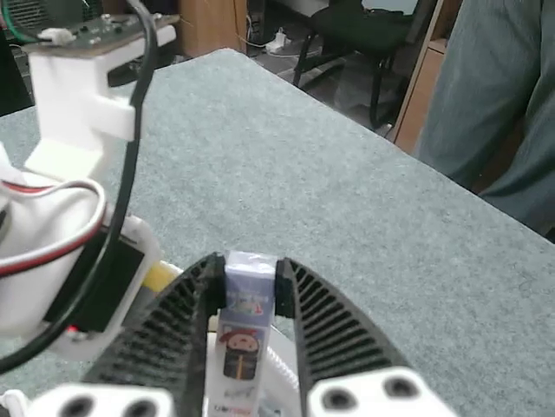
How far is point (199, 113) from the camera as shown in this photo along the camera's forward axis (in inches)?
21.47

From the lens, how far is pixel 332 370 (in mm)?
87

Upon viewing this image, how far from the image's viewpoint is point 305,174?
1.578 ft

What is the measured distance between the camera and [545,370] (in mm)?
340

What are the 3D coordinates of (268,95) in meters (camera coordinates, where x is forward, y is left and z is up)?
(0.592, 0.005, 0.163)

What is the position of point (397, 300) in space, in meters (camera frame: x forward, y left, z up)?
(0.375, -0.120, -0.091)

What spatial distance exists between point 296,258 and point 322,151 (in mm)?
175

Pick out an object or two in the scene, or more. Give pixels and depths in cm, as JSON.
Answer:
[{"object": "small stationery block", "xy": [244, 317], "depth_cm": 13.4}]

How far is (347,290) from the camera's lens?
14.84 inches

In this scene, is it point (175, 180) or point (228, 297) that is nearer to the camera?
point (228, 297)

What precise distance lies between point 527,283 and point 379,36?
3.849 feet

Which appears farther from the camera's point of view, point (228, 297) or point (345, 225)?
point (345, 225)

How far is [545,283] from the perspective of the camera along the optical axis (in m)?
0.401

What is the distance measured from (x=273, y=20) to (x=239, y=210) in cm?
195.9

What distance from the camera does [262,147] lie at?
50.9 centimetres

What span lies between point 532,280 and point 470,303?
3.20 inches

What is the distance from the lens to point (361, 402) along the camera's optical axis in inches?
2.92

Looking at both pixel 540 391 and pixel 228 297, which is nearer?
pixel 228 297
